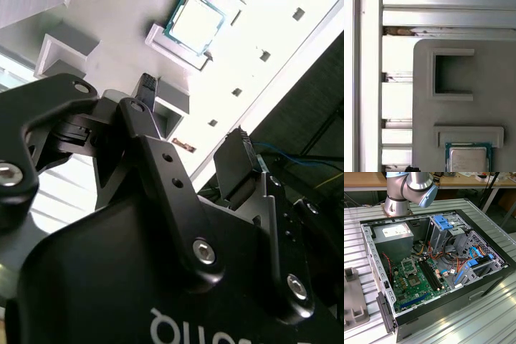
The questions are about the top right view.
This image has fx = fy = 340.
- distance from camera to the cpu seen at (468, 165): 27.1 cm
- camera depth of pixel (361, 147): 29.6 cm
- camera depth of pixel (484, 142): 27.4 cm
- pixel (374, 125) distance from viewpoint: 29.4 cm
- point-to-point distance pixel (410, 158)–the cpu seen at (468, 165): 5.3 cm
